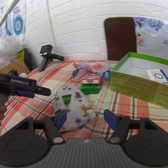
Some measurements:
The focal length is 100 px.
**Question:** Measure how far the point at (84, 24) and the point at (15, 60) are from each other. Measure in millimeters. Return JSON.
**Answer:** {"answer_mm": 583}

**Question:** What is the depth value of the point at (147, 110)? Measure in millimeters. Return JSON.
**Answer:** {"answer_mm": 191}

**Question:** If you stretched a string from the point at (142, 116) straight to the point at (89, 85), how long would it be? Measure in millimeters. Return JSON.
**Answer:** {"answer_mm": 174}

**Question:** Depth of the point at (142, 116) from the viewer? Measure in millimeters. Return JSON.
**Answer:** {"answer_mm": 180}

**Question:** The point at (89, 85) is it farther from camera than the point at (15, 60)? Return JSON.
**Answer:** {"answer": false}

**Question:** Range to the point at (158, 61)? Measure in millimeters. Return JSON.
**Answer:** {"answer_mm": 287}

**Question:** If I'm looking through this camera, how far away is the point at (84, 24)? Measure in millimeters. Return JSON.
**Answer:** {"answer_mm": 498}

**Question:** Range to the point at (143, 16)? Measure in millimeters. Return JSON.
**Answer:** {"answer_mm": 338}

